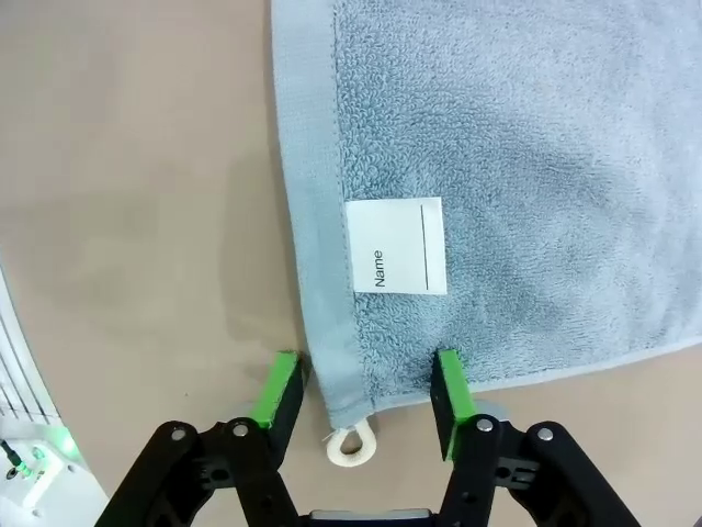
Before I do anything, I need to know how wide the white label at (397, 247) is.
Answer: around 3.1 cm
